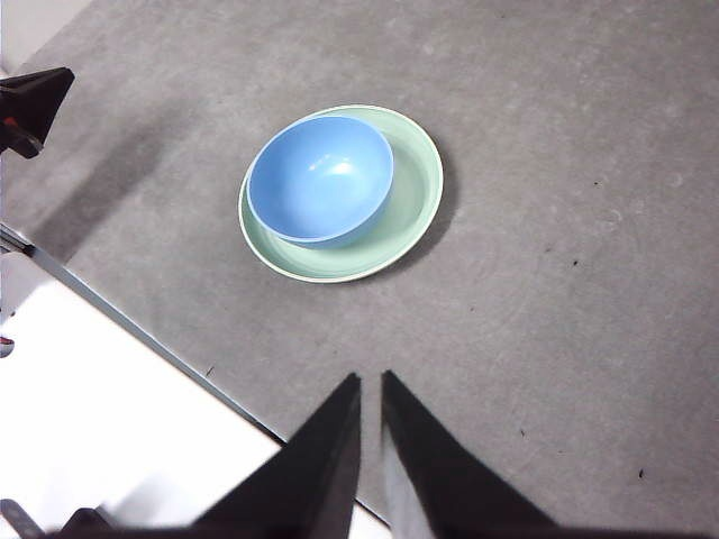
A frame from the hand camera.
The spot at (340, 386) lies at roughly 0.11 m from the camera.
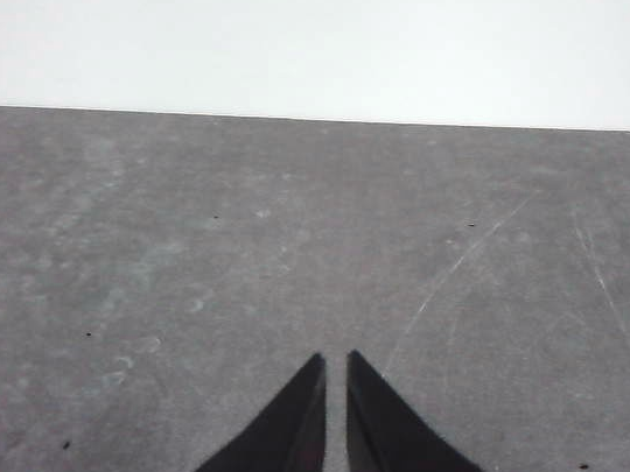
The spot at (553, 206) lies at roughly 0.50 m from the camera.
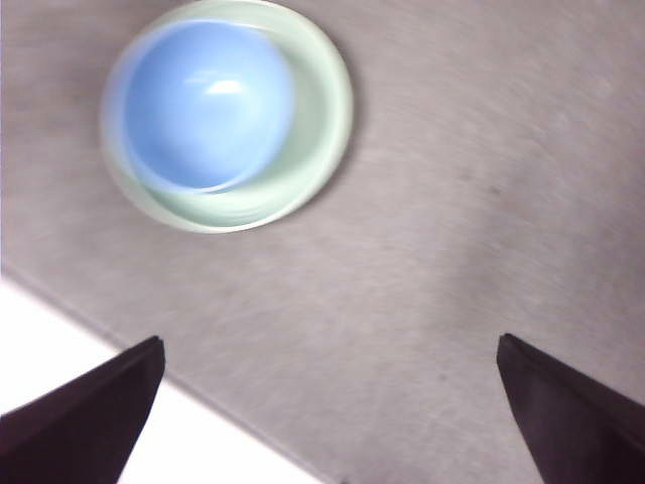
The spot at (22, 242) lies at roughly 0.40 m from the camera.
